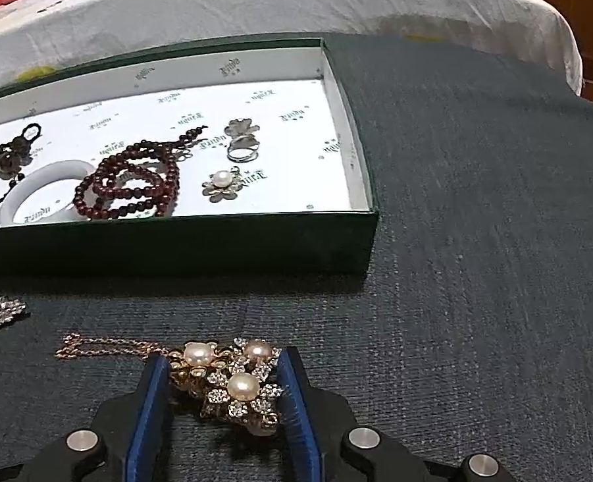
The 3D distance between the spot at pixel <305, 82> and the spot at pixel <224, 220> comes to 20 centimeters.
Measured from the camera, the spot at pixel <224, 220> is 14 centimeters away.
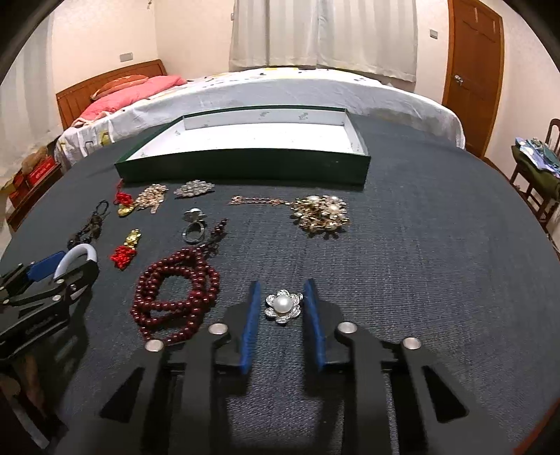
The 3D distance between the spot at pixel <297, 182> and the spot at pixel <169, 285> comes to 15 centimeters.
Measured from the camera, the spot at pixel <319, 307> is 9 centimeters away.
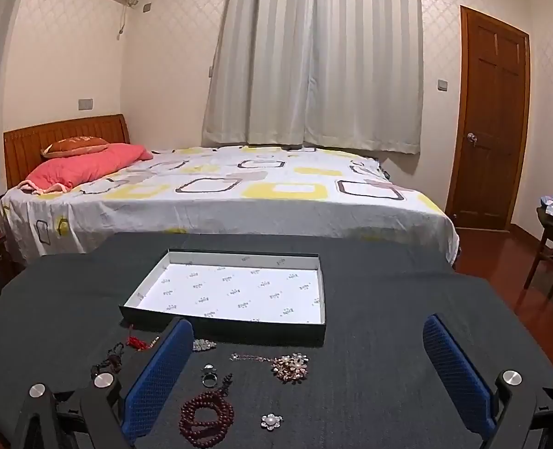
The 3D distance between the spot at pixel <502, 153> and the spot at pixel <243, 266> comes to 253 centimeters.
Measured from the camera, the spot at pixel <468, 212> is 210 centimeters away.
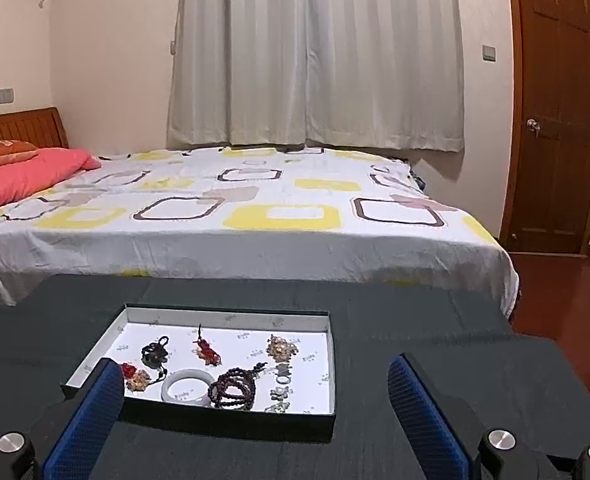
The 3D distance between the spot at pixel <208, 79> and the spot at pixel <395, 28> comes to 106 centimeters.
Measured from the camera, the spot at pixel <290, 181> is 129 centimeters away.
